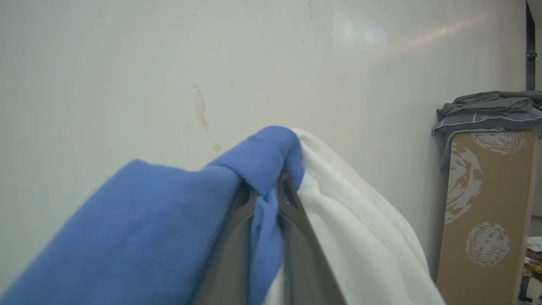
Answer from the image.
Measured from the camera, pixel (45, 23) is 12 inches away.
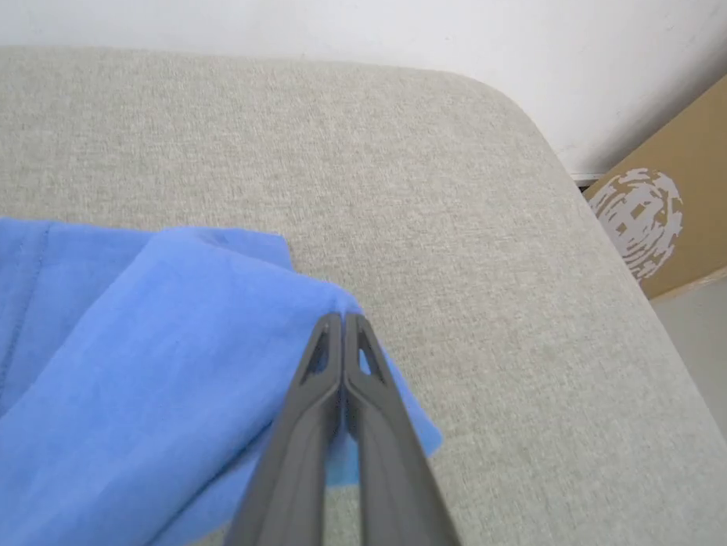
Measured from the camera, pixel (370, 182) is 9 inches away.
